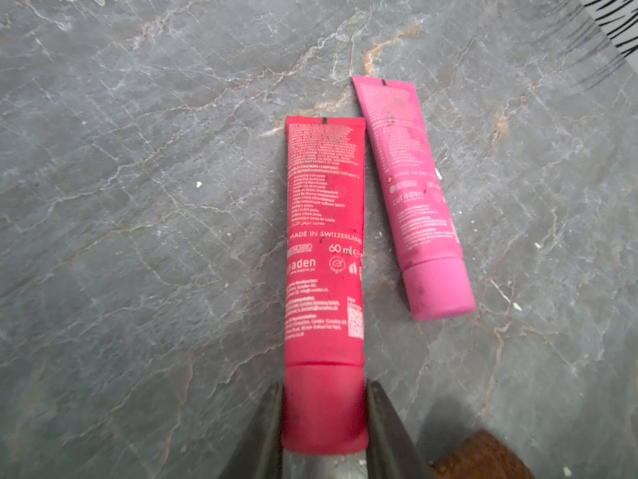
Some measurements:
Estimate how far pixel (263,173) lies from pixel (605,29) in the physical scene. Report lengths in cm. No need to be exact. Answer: 45
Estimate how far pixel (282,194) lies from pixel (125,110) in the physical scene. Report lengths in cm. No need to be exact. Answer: 9
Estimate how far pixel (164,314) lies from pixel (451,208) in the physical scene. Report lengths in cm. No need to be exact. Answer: 17
